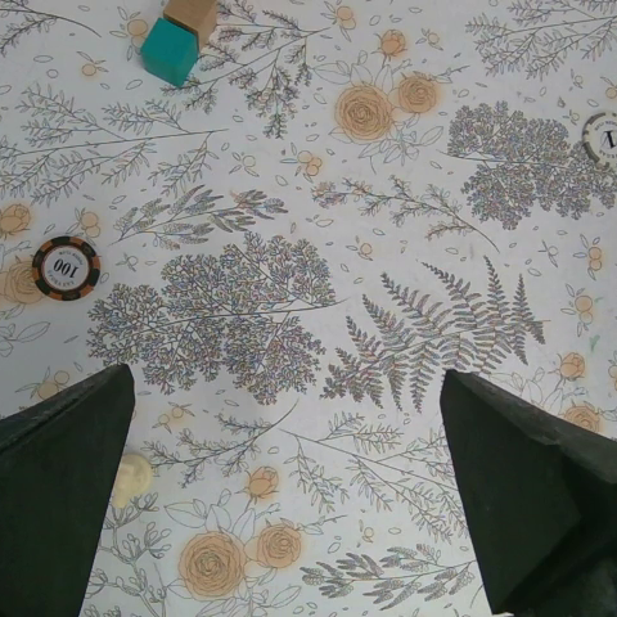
Q1. If a wipe transition reveals the image starting from the right edge, is the gripper revealed after or before the teal cube at 169,50?
A1. Before.

Q2. Counting pixel columns from the left edge, does the round token at 66,260 sit in a higher-numbered column than the teal cube at 169,50?
A2. No.

Q3. If a rail moved the gripper sideways until it reached the round token at 66,260, would it carry the gripper right or left in the camera image?
A3. Left.

